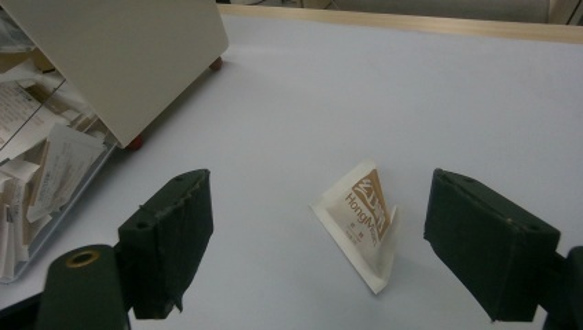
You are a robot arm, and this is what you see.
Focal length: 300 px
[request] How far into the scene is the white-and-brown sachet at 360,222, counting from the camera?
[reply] ~171 millimeters
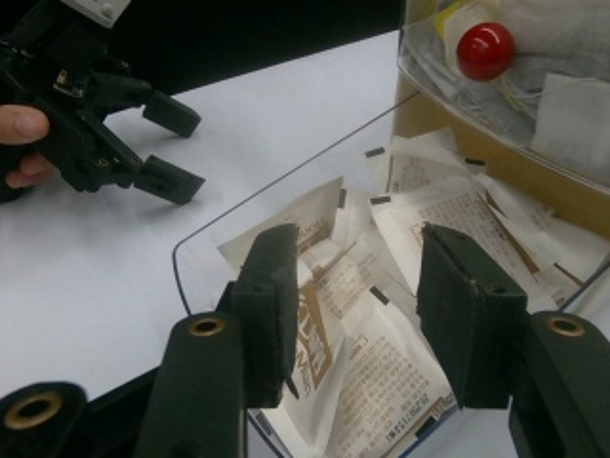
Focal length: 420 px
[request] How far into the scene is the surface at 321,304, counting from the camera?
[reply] ~173 millimeters
